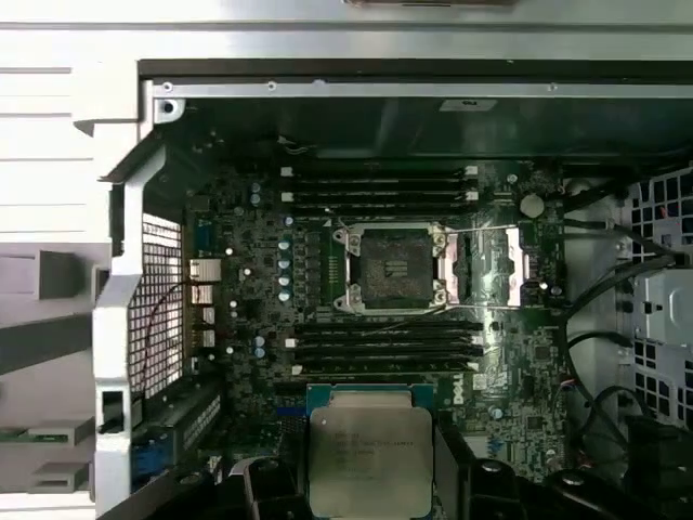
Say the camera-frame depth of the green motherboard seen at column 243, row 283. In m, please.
0.354 metres
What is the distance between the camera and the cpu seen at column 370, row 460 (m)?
0.149 metres
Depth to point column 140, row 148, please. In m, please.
0.211 metres
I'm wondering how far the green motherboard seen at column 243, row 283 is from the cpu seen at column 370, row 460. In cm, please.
23.1 centimetres
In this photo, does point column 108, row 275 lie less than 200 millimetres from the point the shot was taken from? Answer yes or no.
no
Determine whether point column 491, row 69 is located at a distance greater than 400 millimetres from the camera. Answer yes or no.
no
